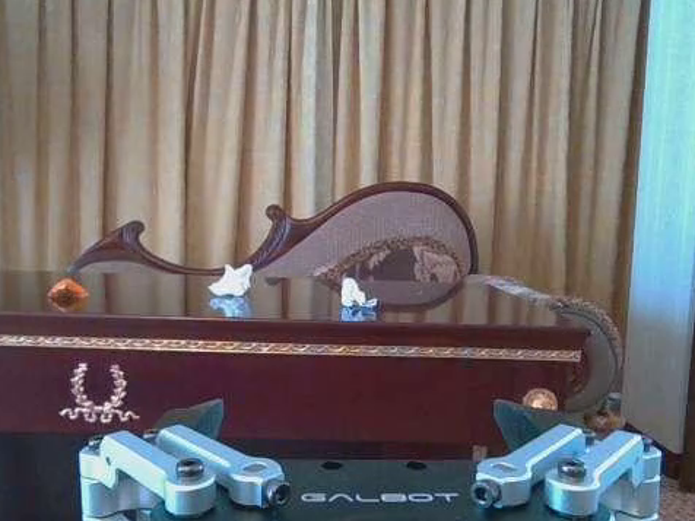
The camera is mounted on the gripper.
sensor-to-surface at <427, 53> distance: 9.3 feet
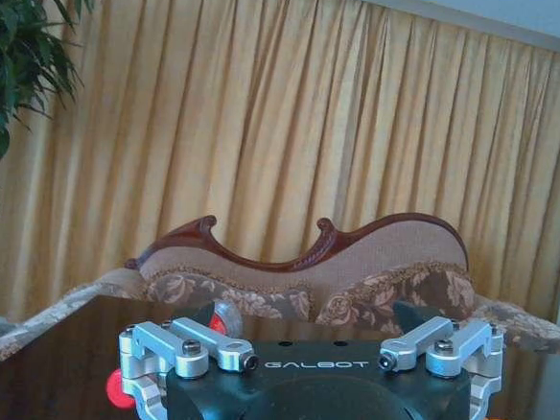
sensor-to-surface at <386, 292> distance: 5.3 feet
